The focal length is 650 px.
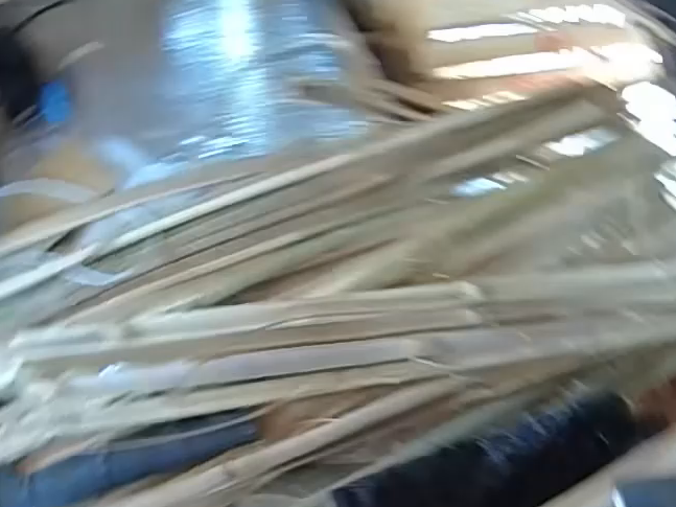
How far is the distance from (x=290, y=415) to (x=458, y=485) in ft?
0.62

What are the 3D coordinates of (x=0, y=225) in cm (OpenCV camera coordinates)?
(-48.5, -5.5, 83.6)

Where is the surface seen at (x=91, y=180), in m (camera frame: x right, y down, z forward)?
(-0.348, -0.111, 0.862)

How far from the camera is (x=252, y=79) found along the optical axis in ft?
3.15

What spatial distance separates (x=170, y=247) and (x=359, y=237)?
226 mm

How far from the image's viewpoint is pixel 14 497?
589 mm

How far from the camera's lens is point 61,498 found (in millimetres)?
584

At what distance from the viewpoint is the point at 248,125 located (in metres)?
0.90

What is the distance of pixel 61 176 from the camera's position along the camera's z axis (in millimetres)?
872

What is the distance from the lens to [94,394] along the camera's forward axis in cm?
64.6

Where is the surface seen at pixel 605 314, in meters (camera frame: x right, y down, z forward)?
(0.312, 0.065, 0.704)

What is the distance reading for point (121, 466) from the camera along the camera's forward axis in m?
0.61

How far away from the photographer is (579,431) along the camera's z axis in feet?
2.04

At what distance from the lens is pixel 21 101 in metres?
0.99
